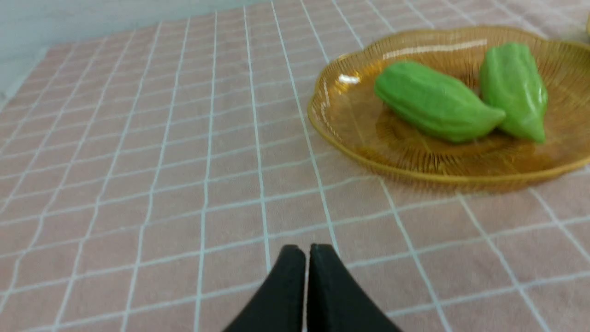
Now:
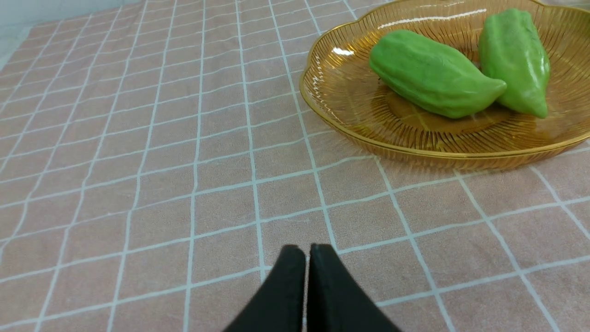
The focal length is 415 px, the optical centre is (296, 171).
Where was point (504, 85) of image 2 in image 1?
[503, 114]
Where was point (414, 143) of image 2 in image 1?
[416, 164]
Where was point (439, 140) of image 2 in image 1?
[441, 162]
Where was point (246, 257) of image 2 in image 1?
[254, 271]
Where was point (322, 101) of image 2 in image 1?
[329, 125]
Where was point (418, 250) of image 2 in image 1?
[421, 266]
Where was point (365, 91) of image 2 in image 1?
[370, 114]
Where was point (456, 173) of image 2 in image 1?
[458, 194]
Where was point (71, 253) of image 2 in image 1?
[85, 265]
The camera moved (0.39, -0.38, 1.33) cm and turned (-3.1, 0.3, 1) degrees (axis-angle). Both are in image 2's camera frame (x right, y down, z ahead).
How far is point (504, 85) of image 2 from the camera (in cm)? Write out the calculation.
In image 1: (503, 114)
Lens distortion: small
With the camera's turn undone = (503, 114) rotated by (3.1, -0.3, -1) degrees = (501, 87)
Parallax in x = 501 - 504 = -3 px, too small to triangulate
Estimated depth ≈ 28.7 cm
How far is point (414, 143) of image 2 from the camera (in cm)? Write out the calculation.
In image 1: (416, 164)
Lens distortion: small
With the camera's turn undone = (416, 164) rotated by (3.1, -0.3, -1) degrees = (414, 139)
Parallax in y = 139 - 143 = -4 px, too small to triangulate
Estimated depth ≈ 32.1 cm
